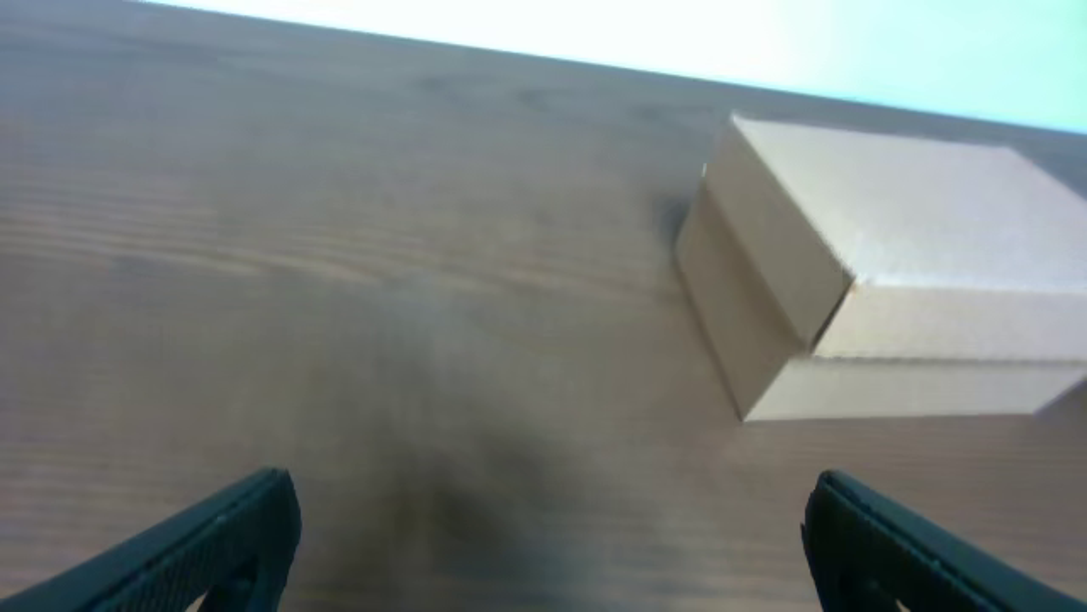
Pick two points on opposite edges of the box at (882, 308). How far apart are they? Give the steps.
True size ≈ 15.8 cm
Edges: (882, 135), (882, 415)
Size in the image = 415 - 135 = 280 px
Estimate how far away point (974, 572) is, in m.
0.061
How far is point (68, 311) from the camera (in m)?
0.262
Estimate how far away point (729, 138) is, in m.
0.299
